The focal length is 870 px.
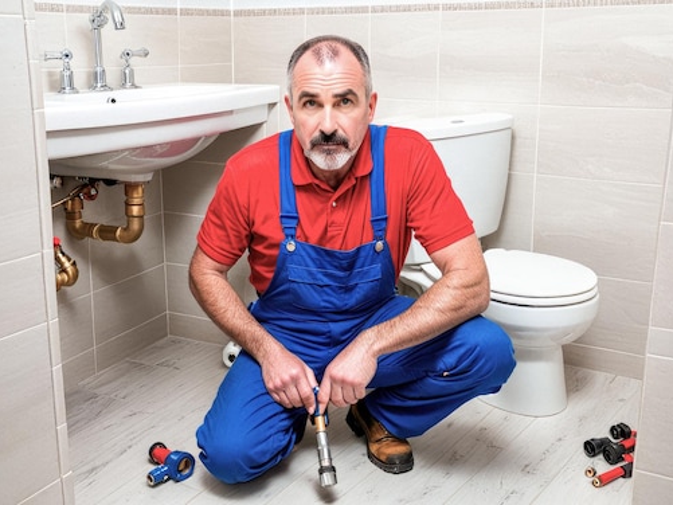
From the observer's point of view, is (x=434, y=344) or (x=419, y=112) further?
(x=419, y=112)

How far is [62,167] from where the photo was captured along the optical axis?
209 centimetres

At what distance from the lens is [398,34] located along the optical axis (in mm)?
2560

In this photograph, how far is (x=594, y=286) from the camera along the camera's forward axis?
217cm

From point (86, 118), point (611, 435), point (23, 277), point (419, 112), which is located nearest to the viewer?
point (23, 277)

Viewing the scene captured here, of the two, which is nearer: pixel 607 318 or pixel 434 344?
pixel 434 344

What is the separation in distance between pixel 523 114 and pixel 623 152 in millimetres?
297

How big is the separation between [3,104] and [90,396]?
4.03 feet

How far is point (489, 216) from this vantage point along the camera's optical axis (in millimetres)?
2444

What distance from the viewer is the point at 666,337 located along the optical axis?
59.2 inches

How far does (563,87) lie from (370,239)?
33.5 inches

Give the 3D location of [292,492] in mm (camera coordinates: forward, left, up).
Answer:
(1886, 96, -517)

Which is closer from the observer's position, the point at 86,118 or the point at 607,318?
the point at 86,118

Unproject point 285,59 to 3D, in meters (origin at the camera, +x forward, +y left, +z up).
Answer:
(2.69, 0.16, 0.59)

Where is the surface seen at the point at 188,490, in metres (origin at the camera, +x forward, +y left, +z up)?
(1.90, 0.32, -0.52)

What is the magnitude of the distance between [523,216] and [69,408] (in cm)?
137

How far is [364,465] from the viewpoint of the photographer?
6.62 feet

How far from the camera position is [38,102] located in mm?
1408

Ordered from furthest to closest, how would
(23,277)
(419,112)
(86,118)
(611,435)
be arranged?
(419,112) → (611,435) → (86,118) → (23,277)

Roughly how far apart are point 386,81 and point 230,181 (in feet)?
2.90

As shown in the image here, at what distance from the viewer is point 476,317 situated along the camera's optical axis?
194 centimetres

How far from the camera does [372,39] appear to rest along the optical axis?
2.60 m

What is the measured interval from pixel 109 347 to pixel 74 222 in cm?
45
